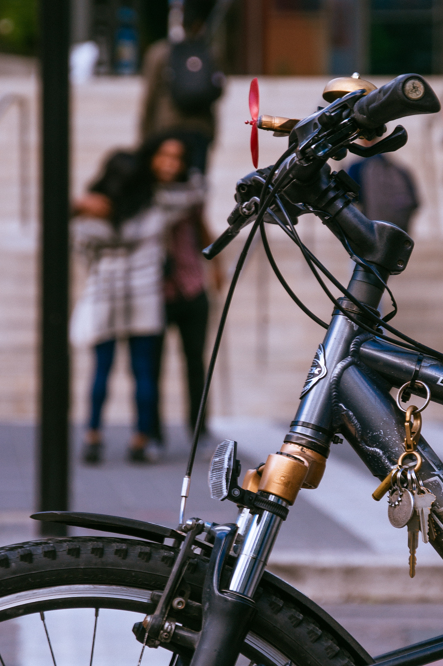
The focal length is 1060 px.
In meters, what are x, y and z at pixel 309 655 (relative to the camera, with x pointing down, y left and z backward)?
(0.49, -0.13, -1.62)

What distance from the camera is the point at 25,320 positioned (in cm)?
915

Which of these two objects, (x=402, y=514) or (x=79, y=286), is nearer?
(x=402, y=514)

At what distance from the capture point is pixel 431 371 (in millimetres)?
1665

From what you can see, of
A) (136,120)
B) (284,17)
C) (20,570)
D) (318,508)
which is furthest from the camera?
(284,17)

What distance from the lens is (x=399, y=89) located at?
1504 mm

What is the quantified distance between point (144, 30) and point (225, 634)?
64.4ft

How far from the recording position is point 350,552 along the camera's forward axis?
4.74 m

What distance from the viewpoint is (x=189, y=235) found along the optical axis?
6597 millimetres

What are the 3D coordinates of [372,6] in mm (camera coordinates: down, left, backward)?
(-6473, -2991, -20805)

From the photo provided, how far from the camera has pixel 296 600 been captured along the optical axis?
5.35 feet

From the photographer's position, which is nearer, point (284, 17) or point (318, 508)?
point (318, 508)

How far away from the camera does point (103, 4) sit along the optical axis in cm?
1599

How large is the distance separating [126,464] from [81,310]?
1.01 m

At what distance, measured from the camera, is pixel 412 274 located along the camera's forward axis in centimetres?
1006

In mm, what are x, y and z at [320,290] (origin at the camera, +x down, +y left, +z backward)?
(-377, -869, -9278)

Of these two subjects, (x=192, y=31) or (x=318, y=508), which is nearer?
(x=318, y=508)

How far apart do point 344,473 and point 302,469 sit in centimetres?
485

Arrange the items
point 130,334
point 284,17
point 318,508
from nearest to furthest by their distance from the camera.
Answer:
point 318,508 < point 130,334 < point 284,17

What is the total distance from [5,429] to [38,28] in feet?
12.1

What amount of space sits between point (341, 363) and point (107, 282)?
4.92m

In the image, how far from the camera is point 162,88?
345 inches

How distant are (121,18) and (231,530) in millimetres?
17935
